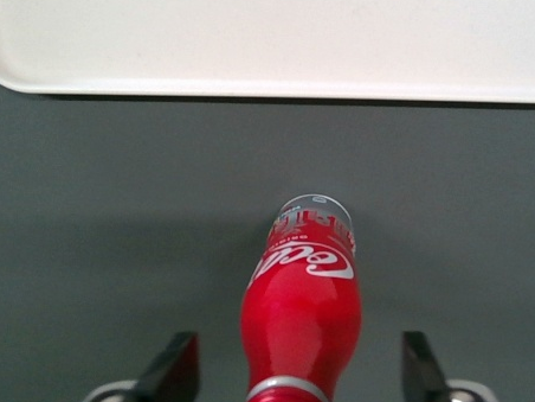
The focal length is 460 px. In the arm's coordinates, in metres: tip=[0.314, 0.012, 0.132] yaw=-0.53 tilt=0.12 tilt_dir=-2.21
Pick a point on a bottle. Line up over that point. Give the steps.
Bottle: at (300, 351)
Where the gripper would land: (293, 348)
Gap right in the picture ≈ 0.003 m
Gap up in the picture ≈ 0.004 m
Picture right, in the arm's axes = (cos(yaw), sin(yaw)) = (cos(-0.53), sin(-0.53)) = (0.863, -0.506)
Picture up, in the arm's axes = (-sin(yaw), cos(yaw)) = (0.506, 0.863)
Move = gap right · picture right + gap up · picture up = 0.003 · (0.863, -0.506) + 0.004 · (0.506, 0.863) = (0.005, 0.002) m
Goal = tip + move = (0.314, 0.012) + (0.005, 0.002) = (0.319, 0.014) m
Distance to move = √(0.005² + 0.002²) = 0.005 m
Already lined up (within 0.02 m)? 0.005 < 0.02, so yes
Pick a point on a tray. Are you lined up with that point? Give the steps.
Tray: at (295, 89)
Where the gripper would land: (293, 348)
Gap right in the picture ≈ -0.006 m
Gap up in the picture ≈ 0.081 m
Picture right, in the arm's axes = (cos(yaw), sin(yaw)) = (cos(-0.53), sin(-0.53)) = (0.863, -0.506)
Picture up, in the arm's axes = (-sin(yaw), cos(yaw)) = (0.506, 0.863)
Move = gap right · picture right + gap up · picture up = -0.006 · (0.863, -0.506) + 0.081 · (0.506, 0.863) = (0.036, 0.073) m
Goal = tip + move = (0.314, 0.012) + (0.036, 0.073) = (0.350, 0.085) m
Distance to move = √(0.036² + 0.073²) = 0.081 m
Lined up (within 0.02 m)? 0.081 ≥ 0.02, so no
